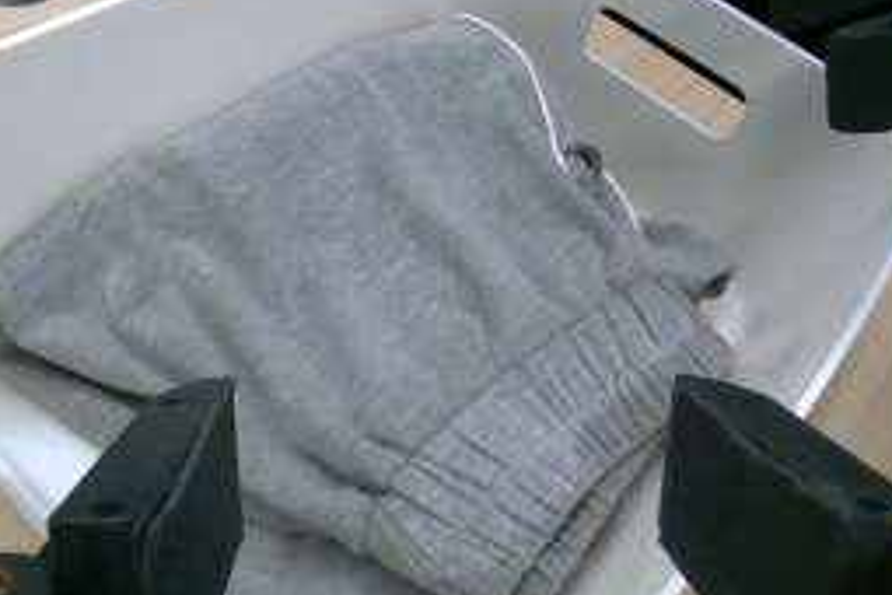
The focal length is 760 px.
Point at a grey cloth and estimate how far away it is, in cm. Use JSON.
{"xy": [376, 250], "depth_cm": 25.9}
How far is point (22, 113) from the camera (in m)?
0.20
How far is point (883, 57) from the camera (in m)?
0.16
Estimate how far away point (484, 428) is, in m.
0.22
